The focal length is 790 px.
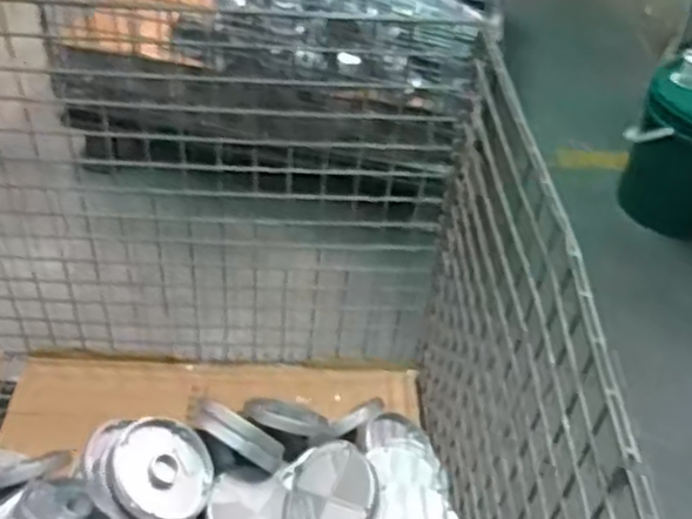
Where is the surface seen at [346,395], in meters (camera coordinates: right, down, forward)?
(0.002, 0.252, 1.476)

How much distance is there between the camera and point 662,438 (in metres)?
2.00

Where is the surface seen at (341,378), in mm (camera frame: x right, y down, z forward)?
(-7, 222, 1482)

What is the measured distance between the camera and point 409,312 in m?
1.39

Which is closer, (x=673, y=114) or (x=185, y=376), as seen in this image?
(x=185, y=376)

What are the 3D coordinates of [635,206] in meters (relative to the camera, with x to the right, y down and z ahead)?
(0.773, -0.143, 2.076)

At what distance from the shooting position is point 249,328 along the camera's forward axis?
4.580ft

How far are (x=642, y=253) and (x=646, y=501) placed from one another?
1660 millimetres

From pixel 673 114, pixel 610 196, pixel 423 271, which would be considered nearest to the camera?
pixel 423 271

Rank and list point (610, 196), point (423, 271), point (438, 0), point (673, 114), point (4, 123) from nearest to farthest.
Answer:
point (4, 123) → point (423, 271) → point (438, 0) → point (673, 114) → point (610, 196)

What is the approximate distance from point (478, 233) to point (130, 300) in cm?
63.9

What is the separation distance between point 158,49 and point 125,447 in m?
1.06

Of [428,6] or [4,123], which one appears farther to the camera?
[428,6]

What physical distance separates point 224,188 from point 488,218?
0.42m

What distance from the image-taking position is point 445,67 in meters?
1.70

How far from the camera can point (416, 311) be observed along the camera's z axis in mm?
1388

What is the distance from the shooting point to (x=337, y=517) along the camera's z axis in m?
1.06

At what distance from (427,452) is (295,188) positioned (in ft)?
1.45

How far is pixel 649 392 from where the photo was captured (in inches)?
80.52

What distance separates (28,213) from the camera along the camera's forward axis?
3.920 feet

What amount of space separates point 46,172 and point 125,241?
163 mm

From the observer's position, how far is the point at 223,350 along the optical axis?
1.43m
